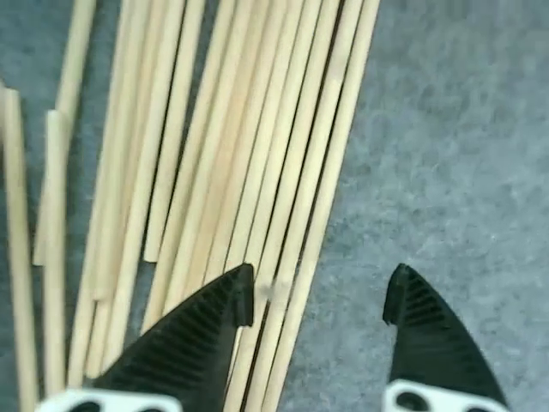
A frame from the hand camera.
Q: Could you work out the distance between pixel (310, 37) and the sticks at (257, 162), in cm? Answer in a sentence.
A: Between pixel (310, 37) and the sticks at (257, 162), the distance is 5.1 cm.
Q: Tell me how far into the scene the sticks at (257, 162) sits, measured from the camera. Use cm. Tell me briefly.
A: The sticks at (257, 162) sit 14.6 cm from the camera.
Q: distance from camera to pixel (488, 64), in cm? Tell me briefly.
A: By my estimate, pixel (488, 64) is 15.1 cm from the camera.
Q: Distance of pixel (391, 152) from camera < 20 cm?
A: Yes.
Q: If I'm looking through this camera, how far away is pixel (323, 47), in cm? Tell me briefly.
A: In camera coordinates, pixel (323, 47) has a depth of 14.7 cm.
Q: From this vantage point, how far off is pixel (512, 110), in cm? Answer in a sentence.
A: The distance between the camera and pixel (512, 110) comes out to 15.2 cm.
Q: Along the viewing direction, how far away is pixel (346, 33), in cm? Tell me briefly.
A: The scene depth at pixel (346, 33) is 14.7 cm.
